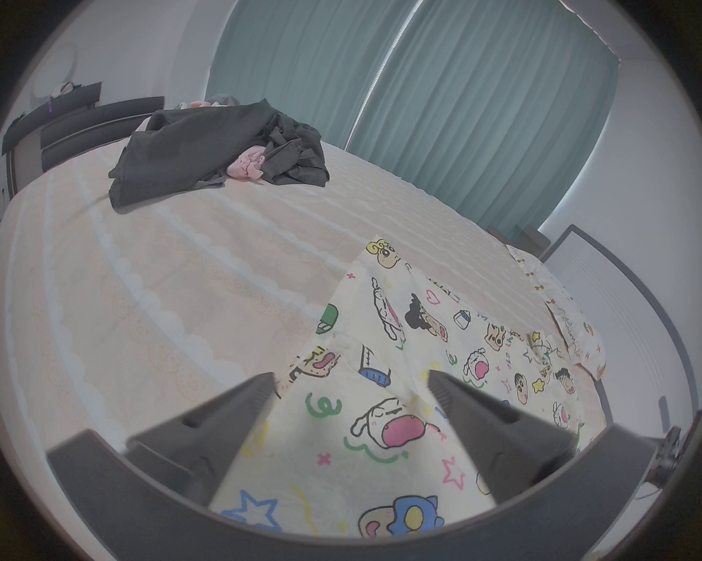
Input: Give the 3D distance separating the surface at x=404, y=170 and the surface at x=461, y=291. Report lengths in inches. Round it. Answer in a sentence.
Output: From the surface at x=404, y=170 to the surface at x=461, y=291 it is 50 inches.
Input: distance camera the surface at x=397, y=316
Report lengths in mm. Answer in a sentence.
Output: The depth of the surface at x=397, y=316 is 176 millimetres.
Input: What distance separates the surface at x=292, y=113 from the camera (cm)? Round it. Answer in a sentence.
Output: The surface at x=292, y=113 appears at a camera distance of 115 centimetres.
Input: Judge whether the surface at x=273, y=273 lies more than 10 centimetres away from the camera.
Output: yes
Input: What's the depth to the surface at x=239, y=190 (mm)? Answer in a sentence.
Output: From where the picture was taken, the surface at x=239, y=190 is about 251 millimetres away.
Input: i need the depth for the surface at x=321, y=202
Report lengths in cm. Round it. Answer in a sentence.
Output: The distance between the lens and the surface at x=321, y=202 is 32 centimetres.
